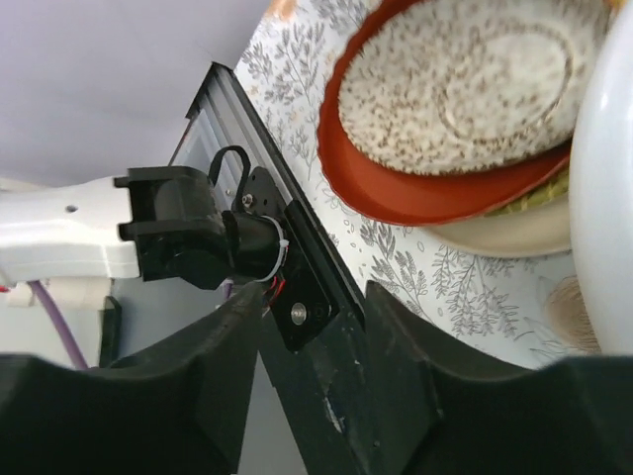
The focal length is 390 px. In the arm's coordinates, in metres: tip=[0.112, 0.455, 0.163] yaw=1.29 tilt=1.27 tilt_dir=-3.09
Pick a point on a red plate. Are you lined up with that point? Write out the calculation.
Red plate: pixel (386, 195)
Going straight down, the gripper lands at: (475, 312)
Offset right in the picture: about -0.028 m
Offset up in the picture: about 0.071 m
Picture right, in the arm's axes = (cos(yaw), sin(yaw)) = (cos(1.29), sin(1.29)) = (0.277, 0.961)
Picture up, in the arm's axes = (-sin(yaw), cos(yaw)) = (-0.961, 0.277)
Move = offset right * picture right + offset up * picture up = -0.028 * (0.277, 0.961) + 0.071 * (-0.961, 0.277) = (-0.076, -0.007) m
New position = tip + move = (0.112, 0.455) + (-0.076, -0.007) = (0.036, 0.448) m
Distance to move = sqrt((-0.076)^2 + (-0.007)^2) = 0.076 m
Lined up (within 0.02 m)? 0.076 >= 0.02, so no
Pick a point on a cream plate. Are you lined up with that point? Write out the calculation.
Cream plate: pixel (462, 86)
Going straight down, the gripper lands at: (475, 312)
Offset right in the picture: about 0.025 m (measured parallel to the ground, though from here the point appears left of the landing spot)
Offset up in the picture: about 0.126 m
Picture right, in the arm's axes = (cos(yaw), sin(yaw)) = (cos(1.29), sin(1.29)) = (0.277, 0.961)
Picture up, in the arm's axes = (-sin(yaw), cos(yaw)) = (-0.961, 0.277)
Move = offset right * picture right + offset up * picture up = 0.025 * (0.277, 0.961) + 0.126 * (-0.961, 0.277) = (-0.114, 0.059) m
New position = tip + move = (0.112, 0.455) + (-0.114, 0.059) = (-0.002, 0.514) m
Distance to move = sqrt((-0.114)^2 + 0.059^2) = 0.128 m
Lined up (within 0.02 m)? 0.128 >= 0.02, so no
